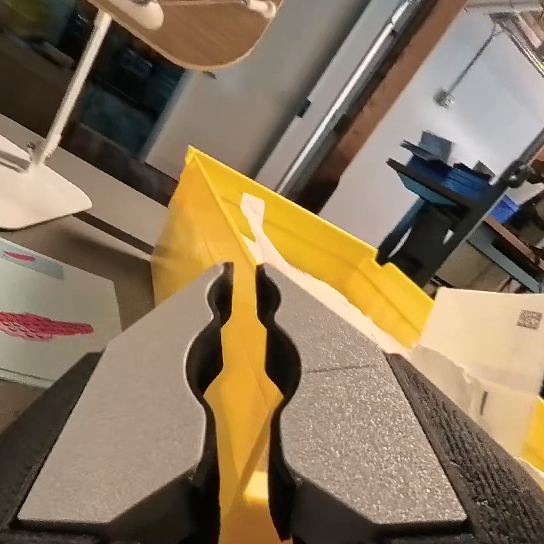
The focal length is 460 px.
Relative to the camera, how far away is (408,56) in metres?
2.783

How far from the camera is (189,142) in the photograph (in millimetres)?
3973

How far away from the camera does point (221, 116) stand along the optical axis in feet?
13.031

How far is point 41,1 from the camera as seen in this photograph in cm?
419.0

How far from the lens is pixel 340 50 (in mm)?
3963

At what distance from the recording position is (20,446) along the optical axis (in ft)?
0.233

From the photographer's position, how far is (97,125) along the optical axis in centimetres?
383.8

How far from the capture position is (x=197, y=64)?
0.330m

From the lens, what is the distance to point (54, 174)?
417mm
